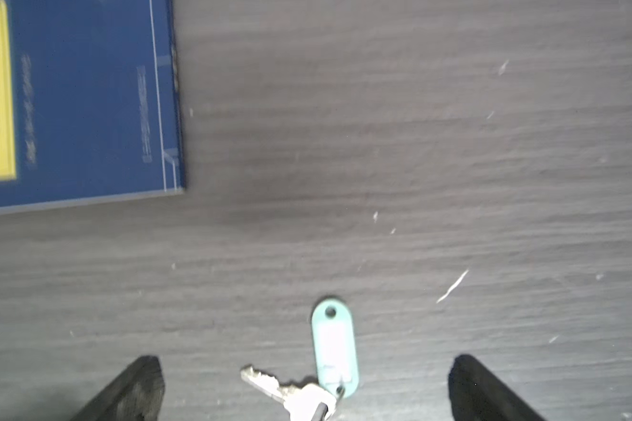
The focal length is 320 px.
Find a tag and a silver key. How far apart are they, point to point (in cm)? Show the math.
Tag: pixel (333, 322), depth ≈ 17.7 cm
Silver key: pixel (310, 403), depth ≈ 17.5 cm
Offset across the image ≈ 4.3 cm
Depth offset = 17.7 - 17.5 = 0.2 cm
Straight-line distance = sqrt(offset across the image^2 + depth offset^2) = sqrt(4.3^2 + 0.2^2) = 4.3 cm
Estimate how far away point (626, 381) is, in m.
0.177
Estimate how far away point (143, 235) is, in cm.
18.3
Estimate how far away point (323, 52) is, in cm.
19.1
